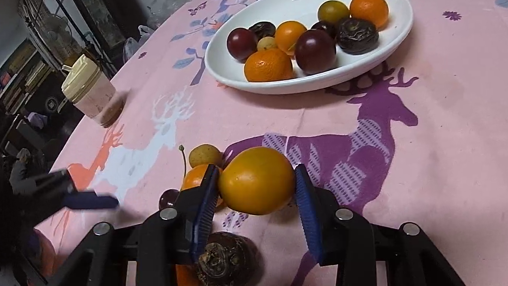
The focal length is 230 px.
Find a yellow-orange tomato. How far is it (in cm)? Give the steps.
Pixel: (256, 184)
Opposite edges: (222, 197), (291, 166)
Apparent size = sqrt((291 - 222)**2 + (197 - 166)**2) = 76 px
Real size ~ 3.9 cm
Depth = focal length * real size / apparent size = 230 * 3.9 / 76 = 11.8 cm
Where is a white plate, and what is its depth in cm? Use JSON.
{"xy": [298, 2], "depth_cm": 32.9}
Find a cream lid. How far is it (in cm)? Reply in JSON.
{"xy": [83, 70], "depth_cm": 29.8}
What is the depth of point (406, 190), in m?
0.12
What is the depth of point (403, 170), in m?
0.12
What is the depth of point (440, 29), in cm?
18.5
